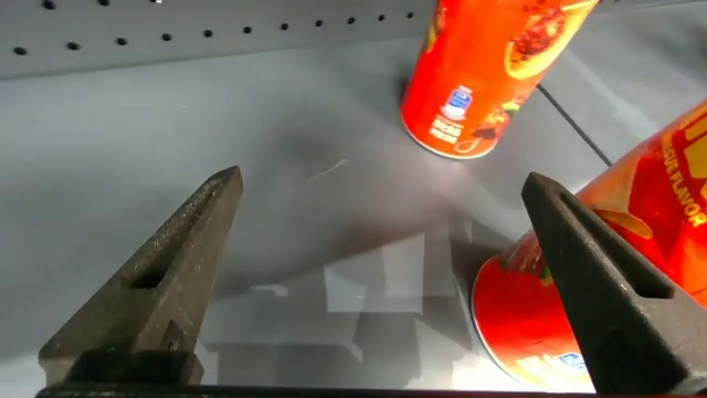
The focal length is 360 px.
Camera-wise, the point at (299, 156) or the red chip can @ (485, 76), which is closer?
the red chip can @ (485, 76)
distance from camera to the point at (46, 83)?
8.2 in
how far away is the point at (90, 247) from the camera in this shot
6.4 in
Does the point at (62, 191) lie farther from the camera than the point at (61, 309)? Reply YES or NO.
YES
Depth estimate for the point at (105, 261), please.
6.3 in
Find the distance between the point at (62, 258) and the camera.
6.2 in
